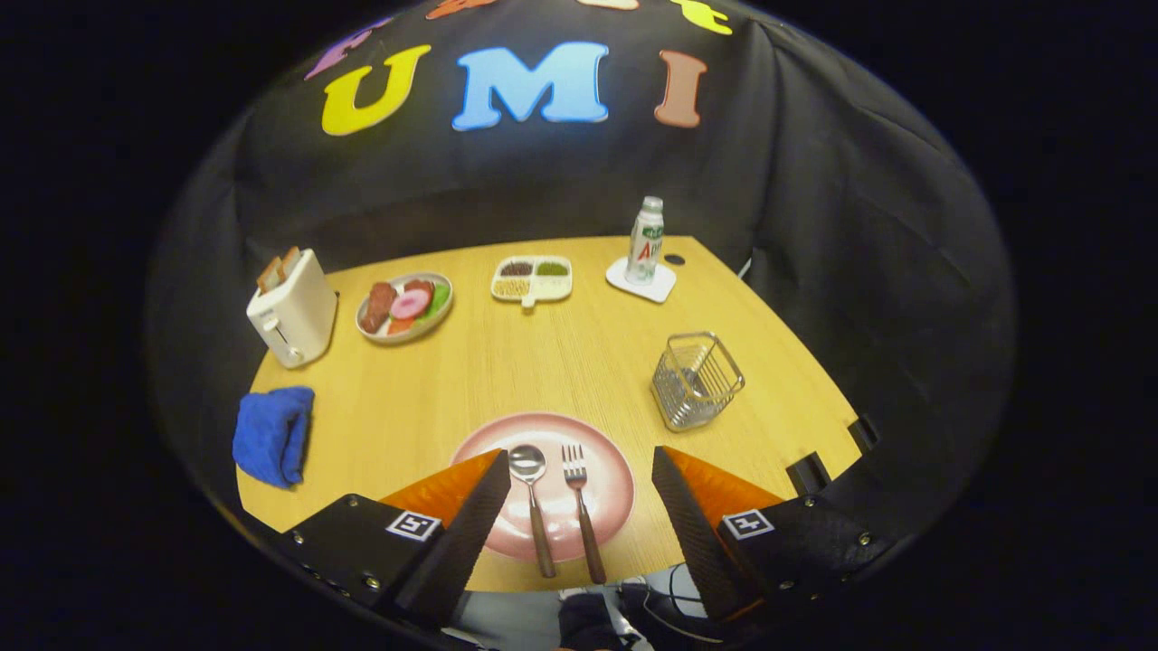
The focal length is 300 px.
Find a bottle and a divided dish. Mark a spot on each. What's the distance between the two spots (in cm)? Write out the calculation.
Bottle: at (645, 242), depth ~ 54.1 cm
Divided dish: at (532, 278), depth ~ 55.0 cm
Difference in the image plane ~ 23.3 cm
Depth difference = 55.0 - 54.1 = 0.9 cm
Straight-line distance = sqrt(difference in the image plane**2 + depth difference**2) = sqrt(23.3**2 + 0.9**2) = 23.3 cm
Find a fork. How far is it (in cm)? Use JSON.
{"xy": [581, 506], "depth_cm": 24.1}
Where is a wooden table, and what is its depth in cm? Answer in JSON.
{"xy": [561, 362], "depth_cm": 40.5}
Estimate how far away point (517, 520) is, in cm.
22.7
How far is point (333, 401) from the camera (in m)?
0.305
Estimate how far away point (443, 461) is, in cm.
27.3
